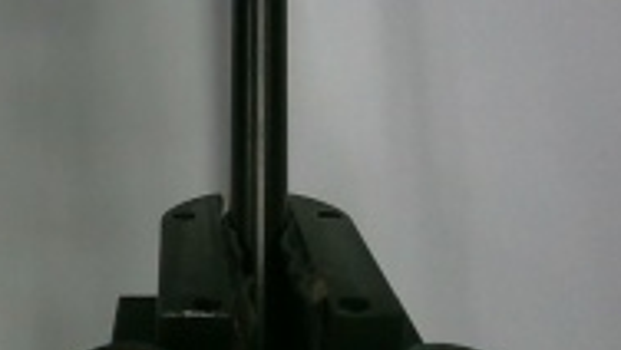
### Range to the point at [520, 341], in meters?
0.130 m.

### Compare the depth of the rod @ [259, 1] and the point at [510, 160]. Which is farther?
The point at [510, 160].

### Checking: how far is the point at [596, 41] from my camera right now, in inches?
5.6 in.

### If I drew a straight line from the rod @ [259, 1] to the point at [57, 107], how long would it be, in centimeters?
7.7 cm.

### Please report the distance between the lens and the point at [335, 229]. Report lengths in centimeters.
9.5 cm.

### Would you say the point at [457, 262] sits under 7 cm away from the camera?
No.

